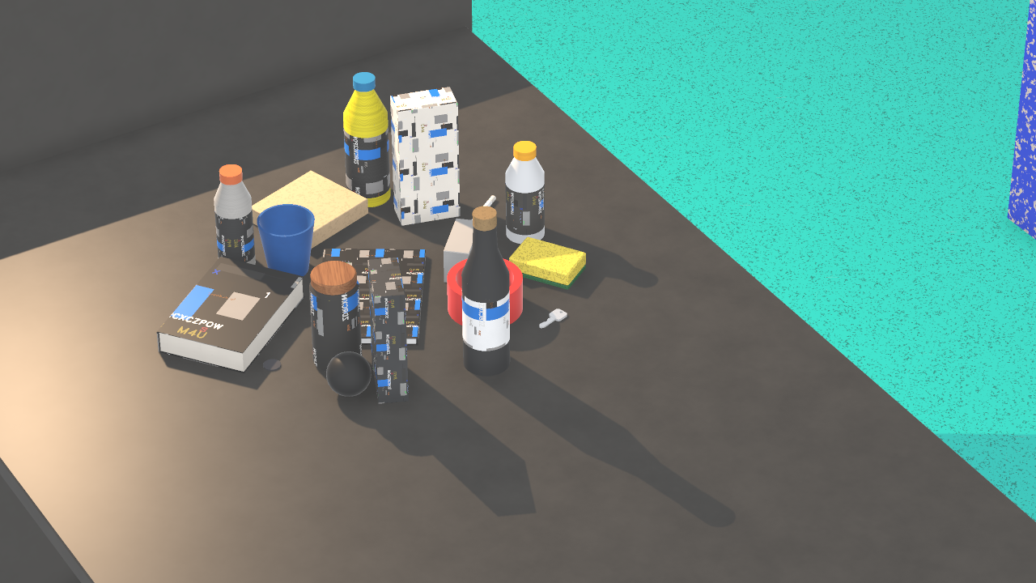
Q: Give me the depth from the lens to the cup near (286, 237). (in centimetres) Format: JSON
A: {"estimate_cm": 410}
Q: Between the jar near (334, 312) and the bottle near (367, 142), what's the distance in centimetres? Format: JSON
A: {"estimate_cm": 38}
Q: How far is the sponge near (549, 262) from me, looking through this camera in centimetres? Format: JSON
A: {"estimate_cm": 413}
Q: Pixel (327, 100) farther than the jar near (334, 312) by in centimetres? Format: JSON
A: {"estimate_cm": 59}
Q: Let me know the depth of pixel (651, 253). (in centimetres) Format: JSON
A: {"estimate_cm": 419}
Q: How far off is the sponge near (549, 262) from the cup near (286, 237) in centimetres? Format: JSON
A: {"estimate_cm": 35}
